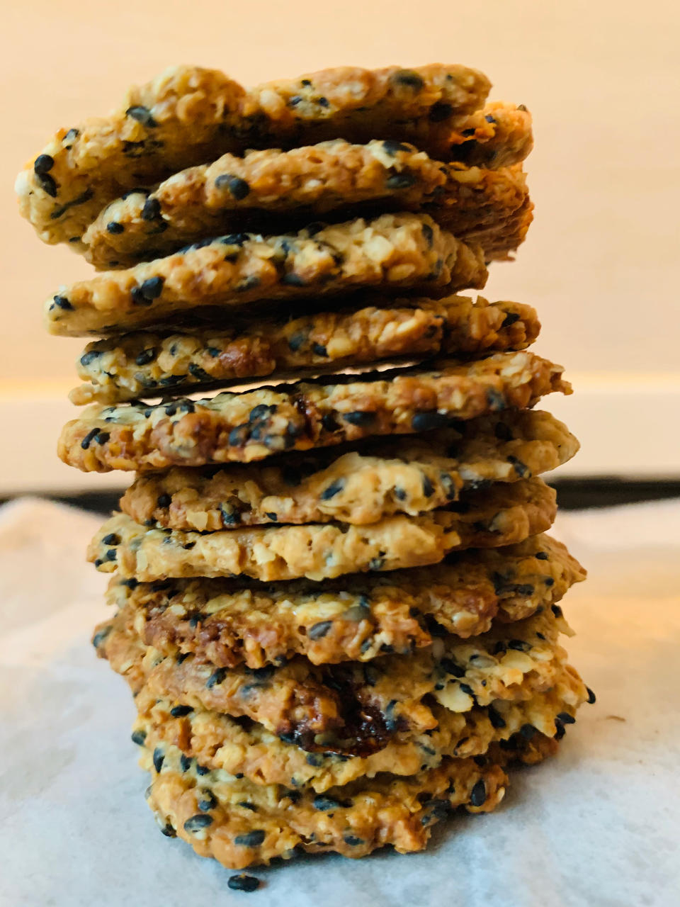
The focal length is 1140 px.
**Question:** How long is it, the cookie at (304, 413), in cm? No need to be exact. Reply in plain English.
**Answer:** The actual length of the cookie at (304, 413) is close to 6 centimetres.

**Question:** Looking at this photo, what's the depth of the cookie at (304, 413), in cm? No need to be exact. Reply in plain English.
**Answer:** The camera is separated from the cookie at (304, 413) by 15 centimetres.

